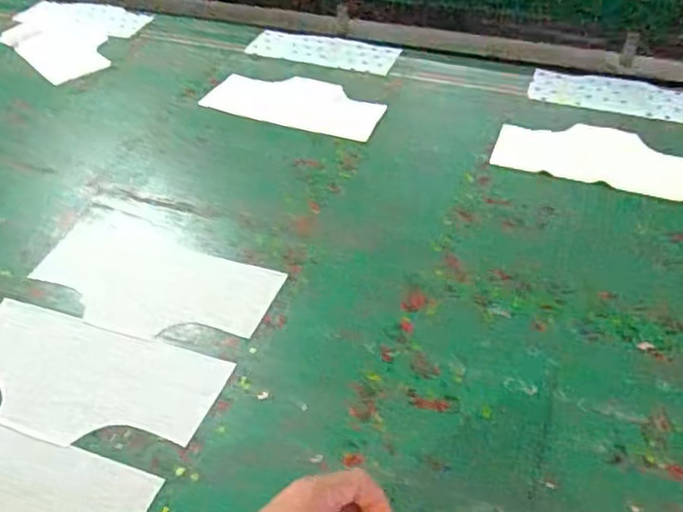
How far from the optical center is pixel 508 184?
3.245ft

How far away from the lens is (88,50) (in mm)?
1408

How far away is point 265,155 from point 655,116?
644 millimetres

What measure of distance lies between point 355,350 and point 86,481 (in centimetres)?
30.5

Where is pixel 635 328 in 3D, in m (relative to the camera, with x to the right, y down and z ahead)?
(0.333, 0.082, 0.782)

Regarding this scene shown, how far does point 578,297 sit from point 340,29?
85.4 centimetres

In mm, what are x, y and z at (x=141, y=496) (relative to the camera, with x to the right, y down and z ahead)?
(-190, 227, 654)

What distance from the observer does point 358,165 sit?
3.450 feet

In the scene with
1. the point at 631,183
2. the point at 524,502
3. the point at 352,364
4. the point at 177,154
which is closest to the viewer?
the point at 524,502

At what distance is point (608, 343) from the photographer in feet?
2.510

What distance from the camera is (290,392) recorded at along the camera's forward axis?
2.428 feet

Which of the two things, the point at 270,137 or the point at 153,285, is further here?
the point at 270,137

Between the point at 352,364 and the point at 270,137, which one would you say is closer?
the point at 352,364

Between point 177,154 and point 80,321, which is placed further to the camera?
point 177,154

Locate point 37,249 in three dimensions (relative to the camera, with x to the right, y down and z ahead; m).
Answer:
(-0.408, -0.008, 0.926)

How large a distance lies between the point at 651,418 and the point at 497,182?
410 mm

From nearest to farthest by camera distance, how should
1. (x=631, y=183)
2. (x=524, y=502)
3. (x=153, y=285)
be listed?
(x=524, y=502), (x=153, y=285), (x=631, y=183)

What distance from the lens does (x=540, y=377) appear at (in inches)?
28.94

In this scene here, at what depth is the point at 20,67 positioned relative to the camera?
136.3 centimetres

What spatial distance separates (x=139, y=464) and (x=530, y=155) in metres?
0.706

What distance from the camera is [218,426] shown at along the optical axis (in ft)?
2.332

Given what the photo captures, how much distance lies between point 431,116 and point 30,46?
2.878ft

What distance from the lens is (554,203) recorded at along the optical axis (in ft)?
3.096
